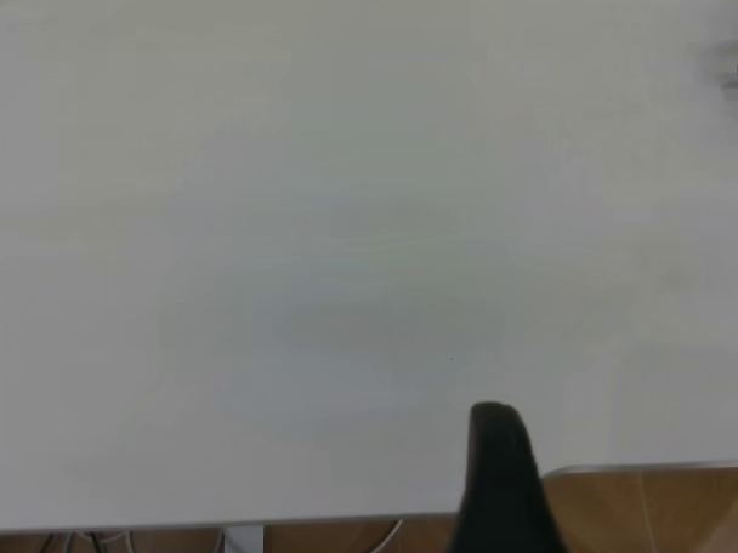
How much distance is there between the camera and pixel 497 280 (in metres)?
0.514

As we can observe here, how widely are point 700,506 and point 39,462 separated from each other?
1.115m

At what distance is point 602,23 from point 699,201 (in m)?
0.180

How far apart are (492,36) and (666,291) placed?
0.254 m

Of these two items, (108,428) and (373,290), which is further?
(373,290)

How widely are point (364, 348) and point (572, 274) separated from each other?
15.4 centimetres

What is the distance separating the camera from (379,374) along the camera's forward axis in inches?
19.10

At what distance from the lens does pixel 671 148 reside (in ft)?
1.841

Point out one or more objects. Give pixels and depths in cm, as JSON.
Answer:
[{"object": "wooden floor", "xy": [660, 518], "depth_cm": 123.6}]

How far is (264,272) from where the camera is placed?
0.520 meters

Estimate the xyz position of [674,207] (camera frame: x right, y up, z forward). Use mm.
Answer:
(220, 49, 538)

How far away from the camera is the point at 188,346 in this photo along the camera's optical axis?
0.496m

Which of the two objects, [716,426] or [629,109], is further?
[629,109]

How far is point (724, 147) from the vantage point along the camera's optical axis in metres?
0.561

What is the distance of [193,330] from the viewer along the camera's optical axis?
501mm

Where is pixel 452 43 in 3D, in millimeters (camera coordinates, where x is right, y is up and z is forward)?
(68, 191, 611)

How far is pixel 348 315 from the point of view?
50.4 cm

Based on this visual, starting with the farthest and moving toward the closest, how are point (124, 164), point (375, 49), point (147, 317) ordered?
1. point (375, 49)
2. point (124, 164)
3. point (147, 317)
